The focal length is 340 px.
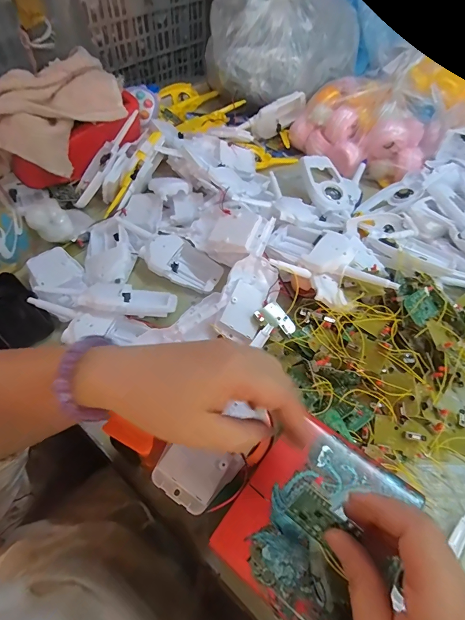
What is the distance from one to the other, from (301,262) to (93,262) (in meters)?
0.269

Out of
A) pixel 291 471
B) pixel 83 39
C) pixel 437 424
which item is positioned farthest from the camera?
pixel 83 39

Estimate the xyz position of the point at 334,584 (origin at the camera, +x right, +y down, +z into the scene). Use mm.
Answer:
(63, 171, 211)

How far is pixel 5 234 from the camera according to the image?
1.354 ft

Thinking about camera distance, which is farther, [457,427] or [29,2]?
[29,2]

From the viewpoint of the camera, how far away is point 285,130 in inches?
25.68

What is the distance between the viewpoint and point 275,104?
60.2cm

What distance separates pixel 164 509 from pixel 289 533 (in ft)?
0.433

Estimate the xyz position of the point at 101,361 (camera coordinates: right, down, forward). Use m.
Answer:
(-0.081, 0.032, 0.210)

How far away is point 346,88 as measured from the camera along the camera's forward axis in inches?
24.52

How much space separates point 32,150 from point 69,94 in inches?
4.03

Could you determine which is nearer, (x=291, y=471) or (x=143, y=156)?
(x=291, y=471)

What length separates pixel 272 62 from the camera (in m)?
0.627

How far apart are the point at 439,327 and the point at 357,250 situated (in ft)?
0.410

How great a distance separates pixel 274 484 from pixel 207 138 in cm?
51.6

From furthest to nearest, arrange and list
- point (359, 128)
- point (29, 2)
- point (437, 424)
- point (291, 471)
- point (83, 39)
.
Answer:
point (83, 39)
point (359, 128)
point (29, 2)
point (437, 424)
point (291, 471)

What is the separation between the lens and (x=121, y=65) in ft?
3.649

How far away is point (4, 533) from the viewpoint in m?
0.438

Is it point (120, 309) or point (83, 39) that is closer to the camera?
point (120, 309)

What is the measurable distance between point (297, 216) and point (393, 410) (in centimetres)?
25.6

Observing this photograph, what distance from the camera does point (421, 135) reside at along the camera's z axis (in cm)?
55.9

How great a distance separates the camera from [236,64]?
0.631 m

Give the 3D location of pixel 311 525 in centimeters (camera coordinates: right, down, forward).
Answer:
(5.0, 13.6, 21.4)
